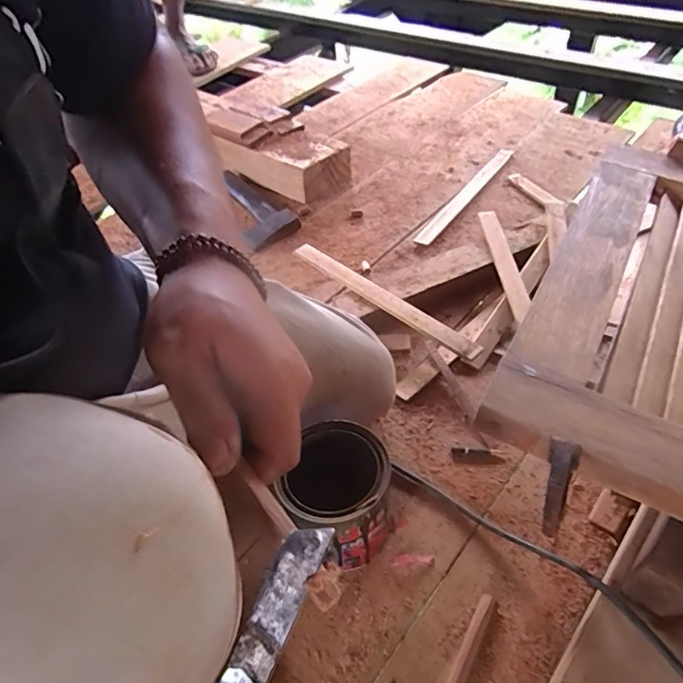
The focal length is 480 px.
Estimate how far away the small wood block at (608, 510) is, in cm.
53.9
